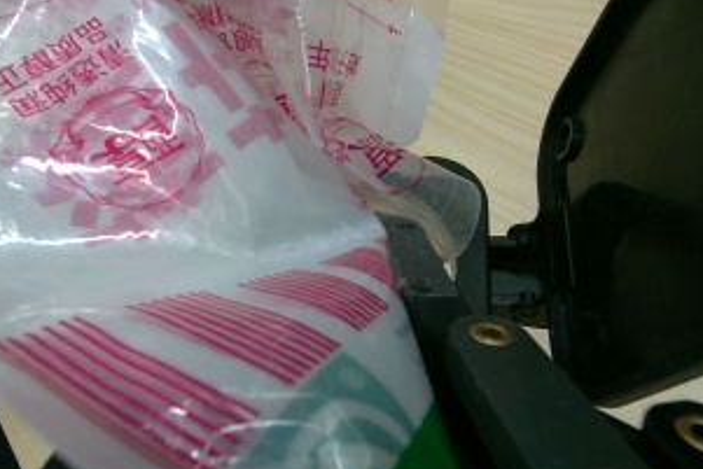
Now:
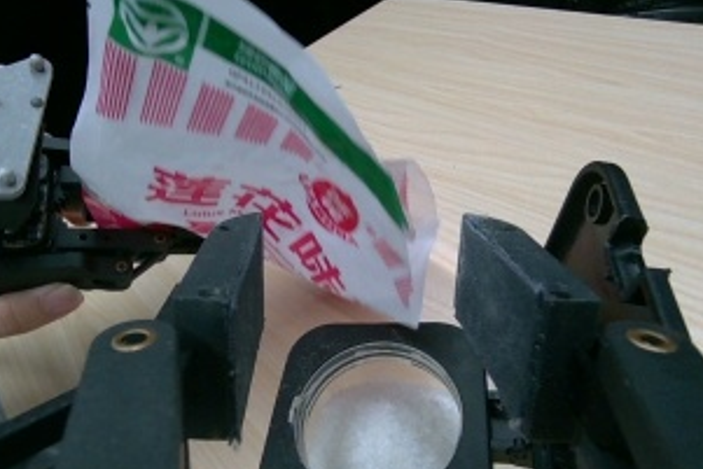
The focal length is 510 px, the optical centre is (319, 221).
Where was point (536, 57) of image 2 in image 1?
out of view
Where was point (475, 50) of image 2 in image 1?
out of view
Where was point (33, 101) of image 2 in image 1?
out of view
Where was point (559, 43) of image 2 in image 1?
out of view
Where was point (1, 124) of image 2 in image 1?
out of view
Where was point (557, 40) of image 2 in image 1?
out of view
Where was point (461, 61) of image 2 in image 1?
out of view
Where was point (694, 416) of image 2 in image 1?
on the gripper
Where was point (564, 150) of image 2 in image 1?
out of view
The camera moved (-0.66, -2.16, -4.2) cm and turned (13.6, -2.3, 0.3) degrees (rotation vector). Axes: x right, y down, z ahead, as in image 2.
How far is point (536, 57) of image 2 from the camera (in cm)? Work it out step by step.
Match in image 1: out of view, so can't triangulate
Depth by eye ≈ 46.4 cm
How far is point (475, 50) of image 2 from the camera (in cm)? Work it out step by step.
Match in image 1: out of view, so can't triangulate
Depth by eye ≈ 50.1 cm
